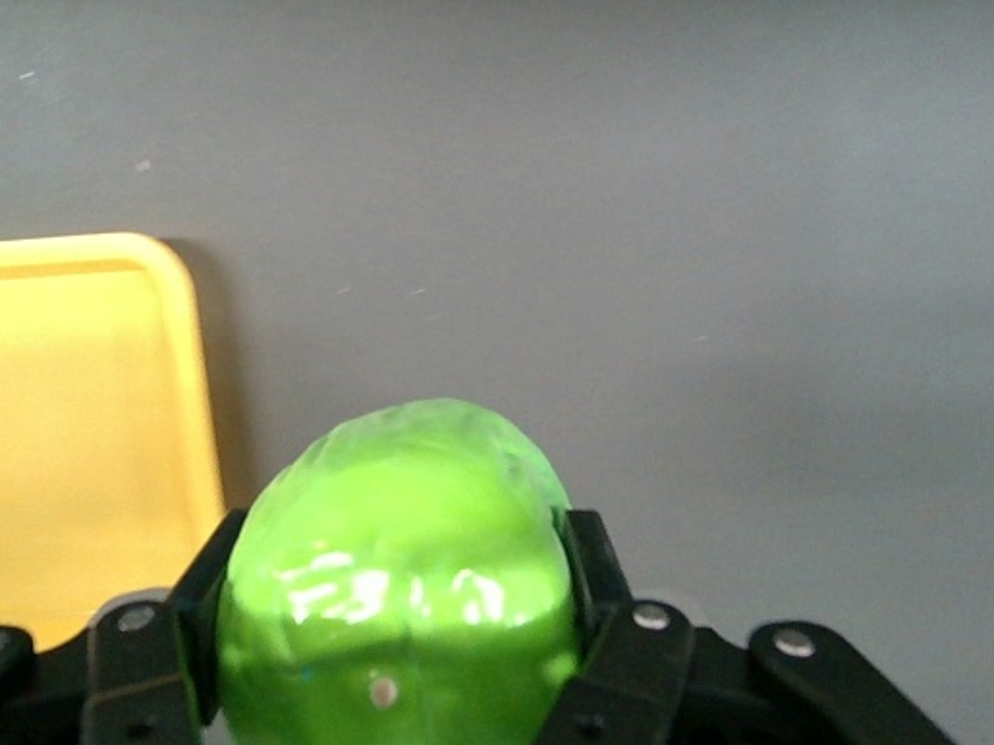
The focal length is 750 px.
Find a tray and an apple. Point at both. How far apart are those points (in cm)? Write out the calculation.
Tray: pixel (18, 442), depth ~ 44.8 cm
Apple: pixel (400, 579), depth ~ 11.2 cm
Offset in the image plane ~ 25.7 cm
Depth offset = 44.8 - 11.2 = 33.6 cm
Distance = sqrt(offset in the image plane**2 + depth offset**2) = sqrt(25.7**2 + 33.6**2) = 42.3 cm
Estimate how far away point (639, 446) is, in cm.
44.4
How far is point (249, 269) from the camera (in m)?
0.430
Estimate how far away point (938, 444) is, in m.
0.442
